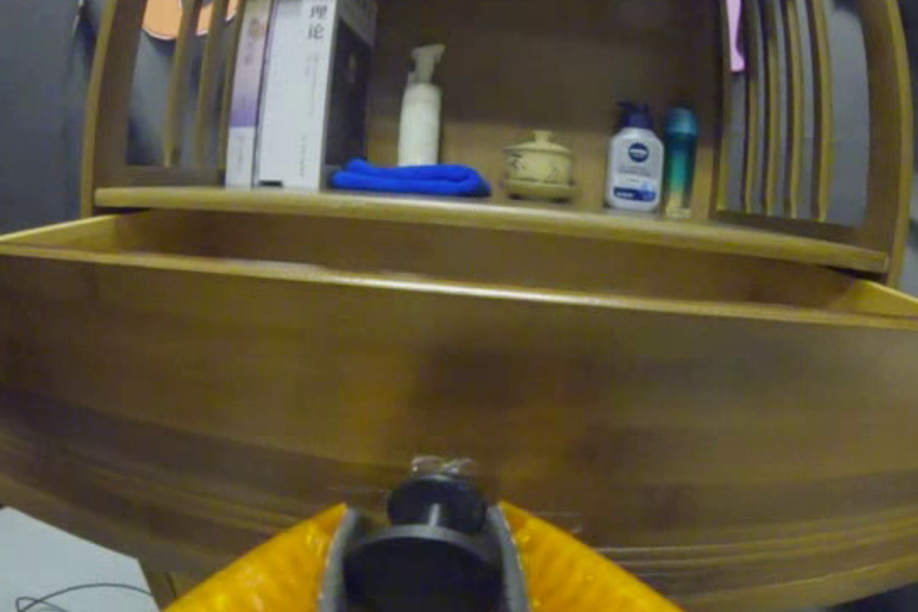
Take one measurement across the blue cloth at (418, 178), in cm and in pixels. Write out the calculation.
Physical span ~ 14.2 cm
Opposite edges: (334, 174), (485, 182)
Span in pixels = sqrt((485 - 334)**2 + (182 - 174)**2) = 151 px
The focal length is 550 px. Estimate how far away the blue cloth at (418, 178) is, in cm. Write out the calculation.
Depth = focal length * physical span / span in pixels = 550 * 14.2 / 151 = 51.7 cm
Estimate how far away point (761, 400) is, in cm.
13.1
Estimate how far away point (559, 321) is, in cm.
13.2
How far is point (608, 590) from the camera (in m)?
0.092
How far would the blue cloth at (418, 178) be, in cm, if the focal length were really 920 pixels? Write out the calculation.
Depth = focal length * physical span / span in pixels = 920 * 14.2 / 151 = 86.5 cm
